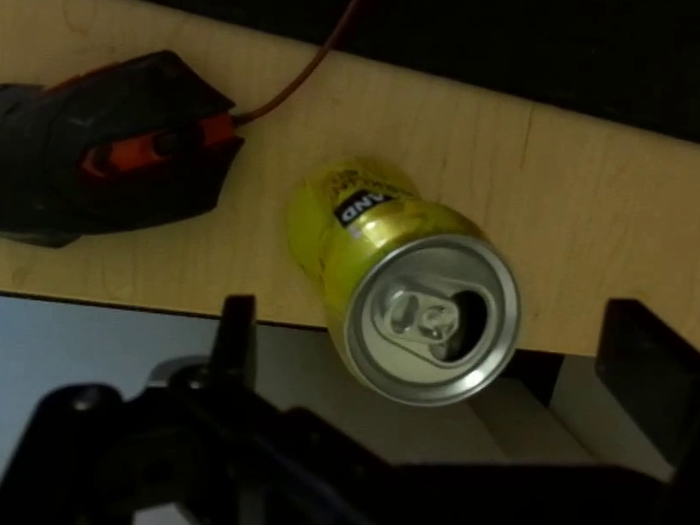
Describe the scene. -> A crumpled yellow drink can stands on a light wooden surface, seen from above with its silver top facing the camera. A black and red computer mouse with a reddish cable lies to the left. Dark gripper parts show along the bottom and right of the view.
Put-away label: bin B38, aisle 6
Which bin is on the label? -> The label says bin B38.
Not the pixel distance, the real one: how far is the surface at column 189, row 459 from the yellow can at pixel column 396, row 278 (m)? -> Roughly 0.077 m.
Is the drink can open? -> Yes, it's open.
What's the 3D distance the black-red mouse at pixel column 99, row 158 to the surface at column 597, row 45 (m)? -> I get 0.215 m.
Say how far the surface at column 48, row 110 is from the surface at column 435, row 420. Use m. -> I'd say 0.665 m.
